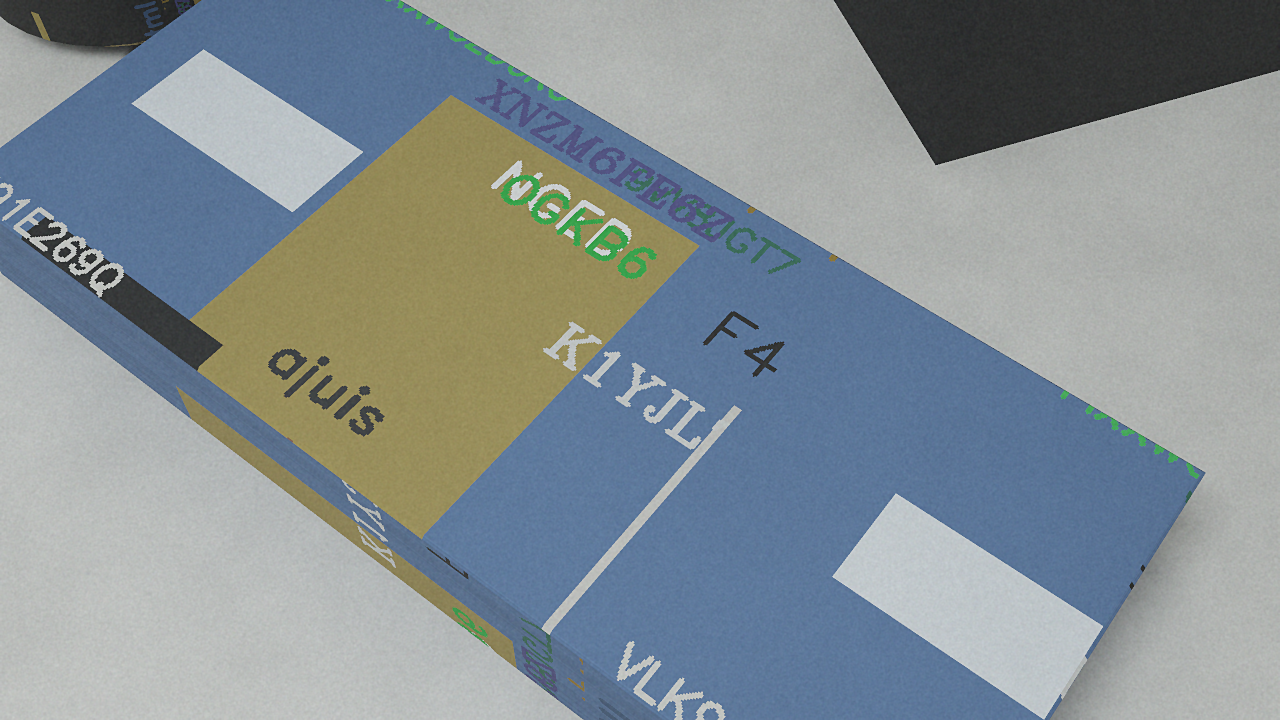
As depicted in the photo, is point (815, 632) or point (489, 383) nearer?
point (815, 632)

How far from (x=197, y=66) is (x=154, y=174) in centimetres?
3.4

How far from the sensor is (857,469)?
0.281 m

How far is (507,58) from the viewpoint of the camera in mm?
389

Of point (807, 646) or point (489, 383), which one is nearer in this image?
point (807, 646)

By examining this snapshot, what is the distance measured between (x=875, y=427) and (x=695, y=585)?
5.0 cm

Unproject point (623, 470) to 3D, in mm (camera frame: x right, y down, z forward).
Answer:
(-3, 21, 280)

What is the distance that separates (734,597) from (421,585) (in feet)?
0.227

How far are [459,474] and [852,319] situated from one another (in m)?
0.088

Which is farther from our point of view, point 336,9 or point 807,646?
point 336,9

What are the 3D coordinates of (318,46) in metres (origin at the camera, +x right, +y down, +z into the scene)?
(-0.076, -0.075, 0.343)

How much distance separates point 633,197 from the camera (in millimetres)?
318

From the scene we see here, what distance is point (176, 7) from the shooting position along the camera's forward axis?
0.379 metres

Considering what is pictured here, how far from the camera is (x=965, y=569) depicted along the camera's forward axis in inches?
10.61

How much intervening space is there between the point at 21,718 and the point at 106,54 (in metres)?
0.185

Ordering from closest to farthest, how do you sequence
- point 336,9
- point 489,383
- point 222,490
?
point 489,383
point 222,490
point 336,9

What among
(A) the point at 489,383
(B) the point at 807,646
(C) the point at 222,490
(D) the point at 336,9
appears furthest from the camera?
(D) the point at 336,9

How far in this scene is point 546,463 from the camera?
11.06 inches

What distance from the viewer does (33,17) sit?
377 millimetres

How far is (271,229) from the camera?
1.024ft

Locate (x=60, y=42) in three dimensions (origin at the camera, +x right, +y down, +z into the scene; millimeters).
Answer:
(-153, -84, 382)

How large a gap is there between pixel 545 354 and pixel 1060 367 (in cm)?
12.4

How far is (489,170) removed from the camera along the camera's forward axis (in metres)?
0.322
